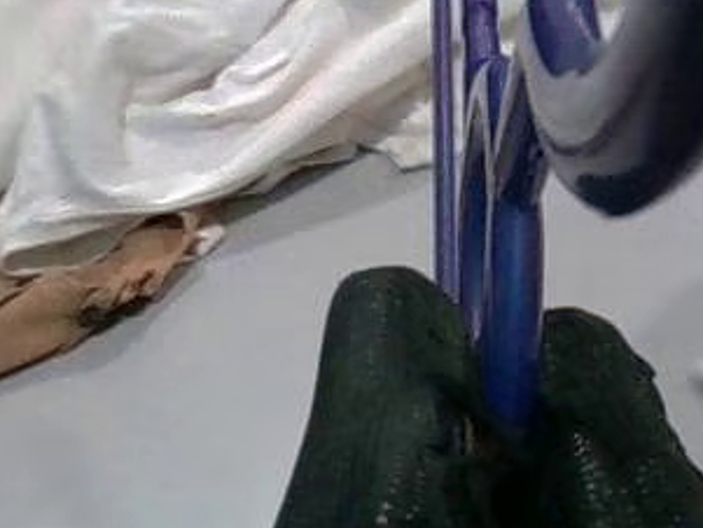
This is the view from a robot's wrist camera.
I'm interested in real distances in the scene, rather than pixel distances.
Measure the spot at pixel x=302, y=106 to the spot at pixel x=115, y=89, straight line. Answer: About 8.2 cm
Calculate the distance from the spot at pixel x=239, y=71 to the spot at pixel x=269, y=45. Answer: About 1.9 cm
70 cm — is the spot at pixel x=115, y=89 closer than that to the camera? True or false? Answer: True
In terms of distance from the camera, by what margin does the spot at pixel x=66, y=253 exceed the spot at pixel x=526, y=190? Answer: About 33.4 cm
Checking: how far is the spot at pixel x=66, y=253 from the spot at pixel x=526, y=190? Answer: About 36.0 cm
